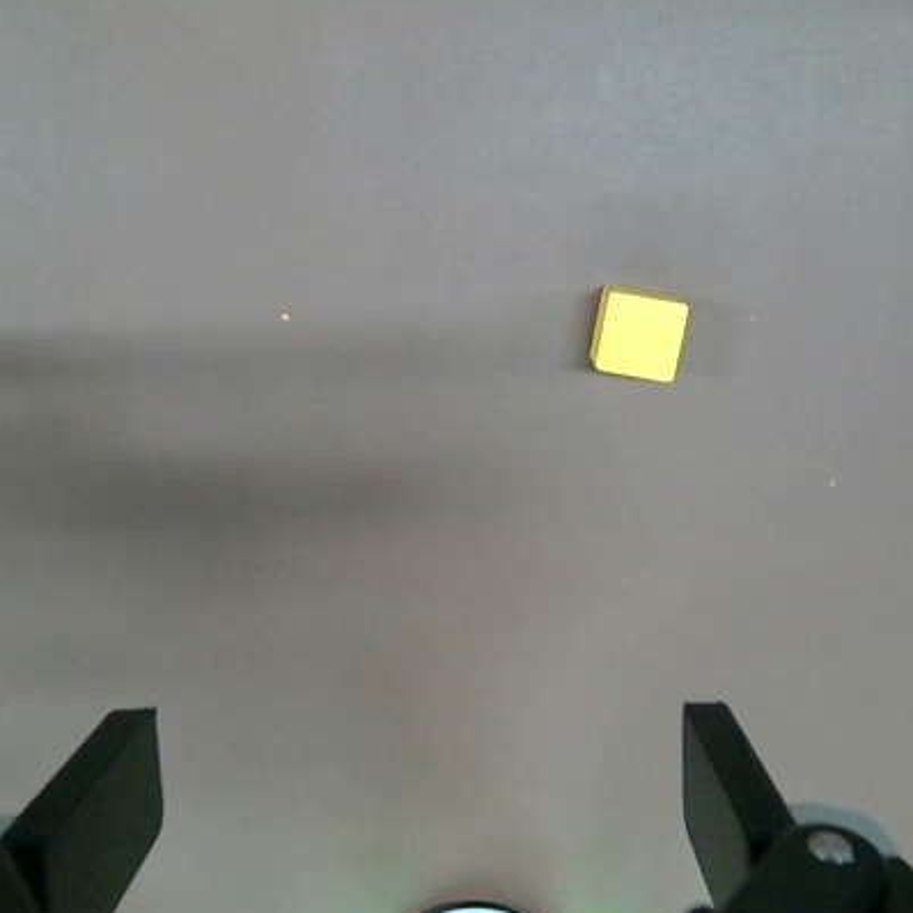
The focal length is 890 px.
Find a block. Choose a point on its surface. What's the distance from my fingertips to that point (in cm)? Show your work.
Where the fingertips would meet: pixel (421, 721), depth ≈ 16.4 cm
Block: pixel (641, 331), depth ≈ 54.8 cm
Forward = object depth - fingertip depth = 54.8 - 16.4 = 38.4 cm
Right of the fingertips ≈ 11.0 cm
Down from the fingertips ≈ -10.1 cm
Total distance = √(forward² + right² + down²) = √(38.4² + 11.0² + (-10.1)²) = 41.2 cm
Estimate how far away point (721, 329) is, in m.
0.591
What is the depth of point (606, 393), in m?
0.602
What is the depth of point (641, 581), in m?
0.629
